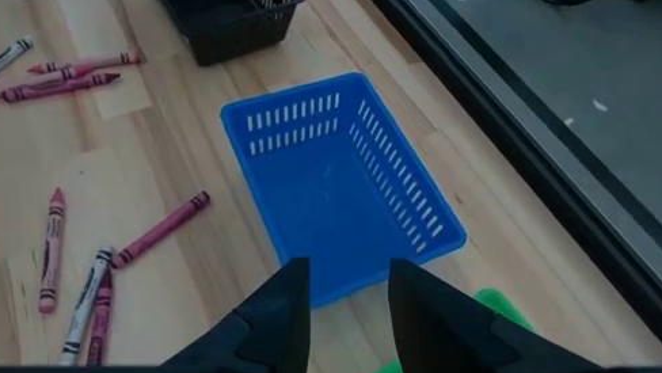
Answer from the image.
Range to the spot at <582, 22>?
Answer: 190.6 cm
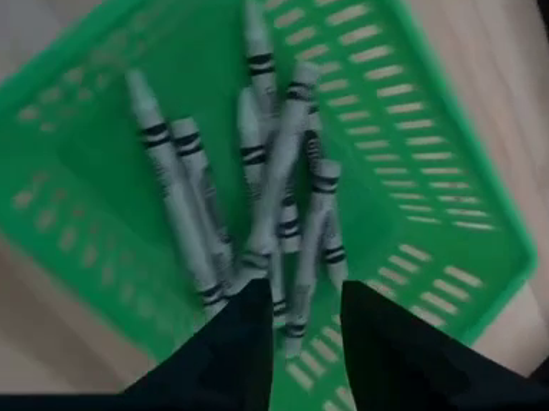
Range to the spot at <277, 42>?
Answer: 16.9 cm
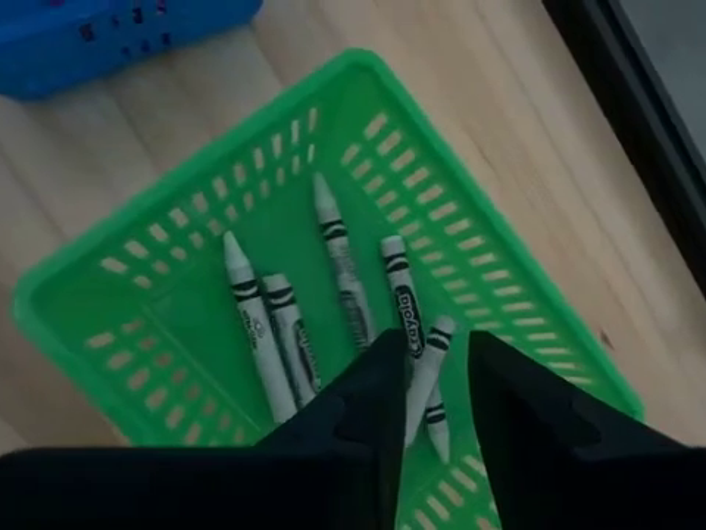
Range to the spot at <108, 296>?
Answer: 14.5 cm
